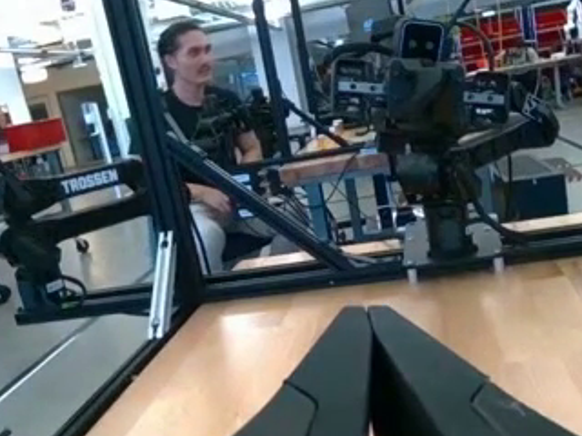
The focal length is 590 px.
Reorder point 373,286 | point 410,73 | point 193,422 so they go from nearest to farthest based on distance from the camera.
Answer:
1. point 193,422
2. point 410,73
3. point 373,286

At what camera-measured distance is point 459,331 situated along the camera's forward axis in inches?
22.96

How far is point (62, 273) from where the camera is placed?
36.12 inches

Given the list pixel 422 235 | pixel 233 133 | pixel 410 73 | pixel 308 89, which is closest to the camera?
pixel 410 73

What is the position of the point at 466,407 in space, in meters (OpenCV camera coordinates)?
(0.020, 0.022, 0.066)

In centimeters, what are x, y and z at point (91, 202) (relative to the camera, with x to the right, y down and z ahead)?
(-32.0, -2.5, 96.9)

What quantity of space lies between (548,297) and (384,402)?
0.588 meters

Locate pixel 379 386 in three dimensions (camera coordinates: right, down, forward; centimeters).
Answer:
(1.4, 2.6, 8.9)

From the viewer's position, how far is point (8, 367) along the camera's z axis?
3.184m

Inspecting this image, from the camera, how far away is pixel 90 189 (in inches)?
37.88

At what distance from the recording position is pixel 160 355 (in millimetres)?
683

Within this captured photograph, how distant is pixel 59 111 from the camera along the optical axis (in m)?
4.873

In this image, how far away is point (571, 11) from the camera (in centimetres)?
459.0

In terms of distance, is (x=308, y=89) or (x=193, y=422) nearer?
(x=193, y=422)

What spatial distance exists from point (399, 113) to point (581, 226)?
350mm

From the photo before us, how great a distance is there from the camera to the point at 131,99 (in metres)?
0.785

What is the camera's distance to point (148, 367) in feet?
2.152

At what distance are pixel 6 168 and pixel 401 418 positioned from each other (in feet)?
2.964

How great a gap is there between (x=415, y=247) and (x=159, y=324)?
1.132 feet

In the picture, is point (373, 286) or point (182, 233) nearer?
point (373, 286)

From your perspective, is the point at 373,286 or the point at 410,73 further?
the point at 373,286

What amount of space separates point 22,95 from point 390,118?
4916 millimetres

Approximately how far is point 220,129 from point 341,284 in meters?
1.493
